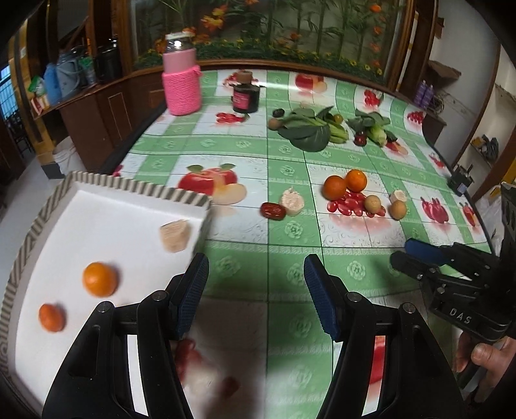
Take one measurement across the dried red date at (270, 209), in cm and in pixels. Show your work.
Actual size ≈ 2.8 cm
Opposite edges: (260, 207), (285, 214)
Size in the image = √((285 − 260)² + (214 − 207)²) = 26 px
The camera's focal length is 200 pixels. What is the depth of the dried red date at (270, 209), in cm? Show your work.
Distance = focal length × actual size / size in the image = 200 × 2.8 / 26 = 21.5 cm
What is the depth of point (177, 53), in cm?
26.5
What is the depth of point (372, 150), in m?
0.35
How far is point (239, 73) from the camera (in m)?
0.33
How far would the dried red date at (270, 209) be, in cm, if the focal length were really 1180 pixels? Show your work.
Distance = focal length × actual size / size in the image = 1180 × 2.8 / 26 = 127.1 cm
